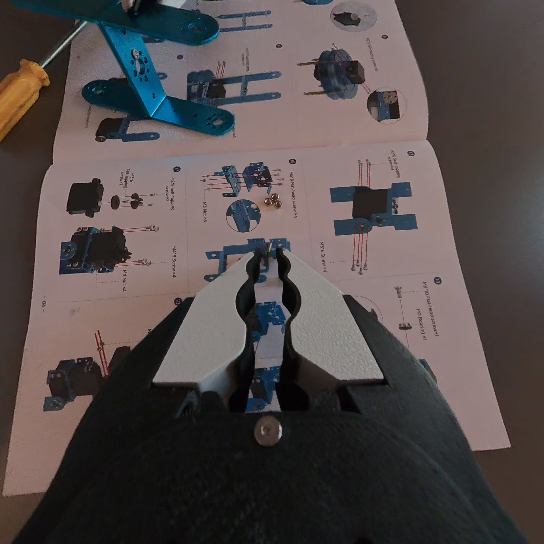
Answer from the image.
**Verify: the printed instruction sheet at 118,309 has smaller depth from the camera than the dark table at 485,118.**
yes

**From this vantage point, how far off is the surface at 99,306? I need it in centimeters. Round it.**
15 cm

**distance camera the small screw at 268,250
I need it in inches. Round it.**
6 in

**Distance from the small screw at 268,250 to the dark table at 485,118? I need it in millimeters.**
204 mm

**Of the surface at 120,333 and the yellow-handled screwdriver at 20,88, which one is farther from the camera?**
the yellow-handled screwdriver at 20,88

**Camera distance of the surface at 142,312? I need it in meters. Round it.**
0.15 m

